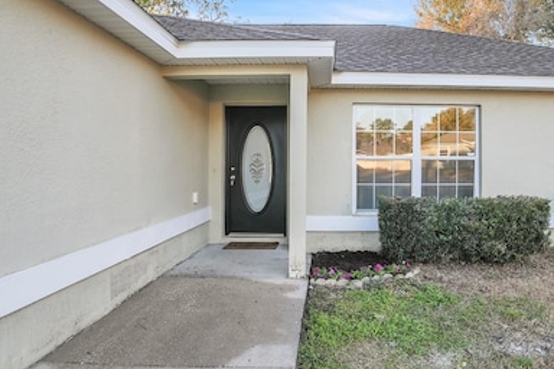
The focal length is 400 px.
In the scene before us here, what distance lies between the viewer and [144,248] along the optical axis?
4856 millimetres

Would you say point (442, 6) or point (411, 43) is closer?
point (411, 43)

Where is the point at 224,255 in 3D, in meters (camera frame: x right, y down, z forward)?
(-0.73, 1.02, 6.14)

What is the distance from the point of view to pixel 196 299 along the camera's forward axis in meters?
4.44

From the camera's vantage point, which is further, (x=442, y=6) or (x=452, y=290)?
(x=442, y=6)

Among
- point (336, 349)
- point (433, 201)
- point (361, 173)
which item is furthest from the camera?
point (361, 173)

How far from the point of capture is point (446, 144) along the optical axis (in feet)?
20.2

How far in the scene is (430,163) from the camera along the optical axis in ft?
20.3

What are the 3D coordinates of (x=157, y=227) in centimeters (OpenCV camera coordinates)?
(-141, 49, 516)

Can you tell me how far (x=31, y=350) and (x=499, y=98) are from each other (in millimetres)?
6547

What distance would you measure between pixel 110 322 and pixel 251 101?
12.9 ft

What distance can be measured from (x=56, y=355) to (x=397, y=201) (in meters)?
4.05

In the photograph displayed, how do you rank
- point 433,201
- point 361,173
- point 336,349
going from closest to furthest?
1. point 336,349
2. point 433,201
3. point 361,173

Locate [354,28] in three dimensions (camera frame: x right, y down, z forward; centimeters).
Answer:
(191, -388, 931)

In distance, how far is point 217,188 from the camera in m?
6.96

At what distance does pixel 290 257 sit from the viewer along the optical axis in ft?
16.5

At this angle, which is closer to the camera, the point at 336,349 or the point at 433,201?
the point at 336,349

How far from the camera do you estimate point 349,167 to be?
20.4ft

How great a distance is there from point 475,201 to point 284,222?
10.4 ft

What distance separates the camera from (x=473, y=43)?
7.54 meters

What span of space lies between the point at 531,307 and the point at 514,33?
2212cm

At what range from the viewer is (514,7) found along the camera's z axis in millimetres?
20337

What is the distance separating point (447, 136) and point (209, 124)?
397cm
